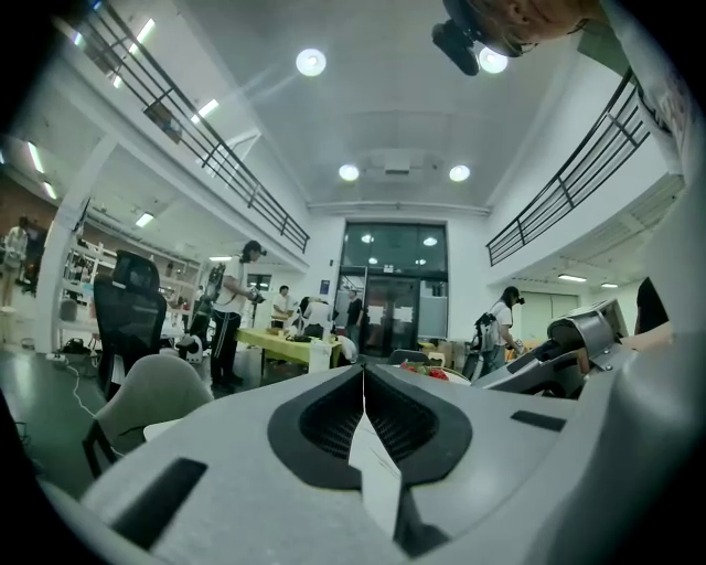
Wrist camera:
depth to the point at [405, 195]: 5.37m
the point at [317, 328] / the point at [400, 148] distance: 4.88m
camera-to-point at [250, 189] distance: 3.21m
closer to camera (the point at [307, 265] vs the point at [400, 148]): the point at [400, 148]
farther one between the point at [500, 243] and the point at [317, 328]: the point at [500, 243]
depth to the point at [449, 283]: 5.01m
